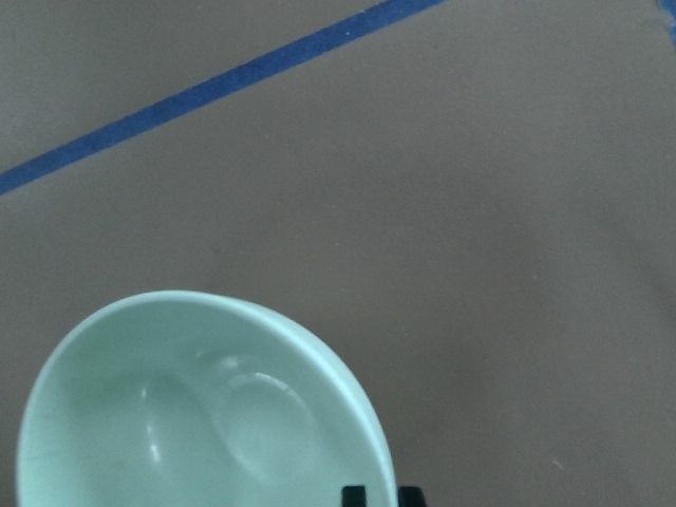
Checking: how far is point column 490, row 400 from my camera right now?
7.5 in
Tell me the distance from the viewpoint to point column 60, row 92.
9.1 in
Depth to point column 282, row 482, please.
7.8 in
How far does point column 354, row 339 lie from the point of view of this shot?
8.0 in
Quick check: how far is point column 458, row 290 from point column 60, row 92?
8.1 in
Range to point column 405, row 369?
7.8 in
